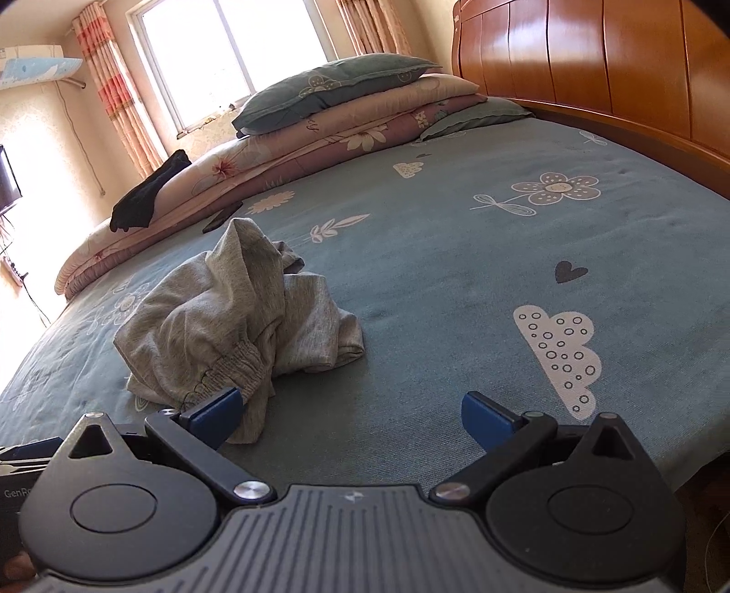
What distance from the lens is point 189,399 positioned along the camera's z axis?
0.249 m

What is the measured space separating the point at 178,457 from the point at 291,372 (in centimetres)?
26.7

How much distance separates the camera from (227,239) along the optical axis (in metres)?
0.299

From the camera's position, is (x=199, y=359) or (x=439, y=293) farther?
(x=439, y=293)

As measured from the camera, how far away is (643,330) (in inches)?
8.62

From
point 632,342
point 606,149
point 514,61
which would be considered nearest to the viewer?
point 632,342

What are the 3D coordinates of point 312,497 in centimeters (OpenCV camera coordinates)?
(-0.7, 3.3, 5.5)

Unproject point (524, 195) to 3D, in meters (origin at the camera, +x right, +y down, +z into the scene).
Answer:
(0.272, -0.186, 0.470)

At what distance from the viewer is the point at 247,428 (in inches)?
10.60

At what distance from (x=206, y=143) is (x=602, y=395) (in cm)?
282.2

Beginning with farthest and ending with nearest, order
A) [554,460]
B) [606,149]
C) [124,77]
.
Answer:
1. [124,77]
2. [606,149]
3. [554,460]

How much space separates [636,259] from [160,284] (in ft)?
1.746

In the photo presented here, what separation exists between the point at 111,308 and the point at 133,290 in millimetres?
81

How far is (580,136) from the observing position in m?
0.615

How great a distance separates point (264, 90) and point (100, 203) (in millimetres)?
2027

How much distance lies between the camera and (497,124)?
892 mm

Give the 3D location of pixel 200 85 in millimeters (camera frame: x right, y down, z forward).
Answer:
(-1204, -1785, 2041)

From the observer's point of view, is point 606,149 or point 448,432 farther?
point 606,149

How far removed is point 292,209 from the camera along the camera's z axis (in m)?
0.759

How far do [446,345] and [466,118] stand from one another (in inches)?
36.71

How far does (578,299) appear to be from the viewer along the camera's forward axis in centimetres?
27.6

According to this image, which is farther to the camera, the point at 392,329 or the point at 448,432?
the point at 392,329

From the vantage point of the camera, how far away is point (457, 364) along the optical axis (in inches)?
10.88
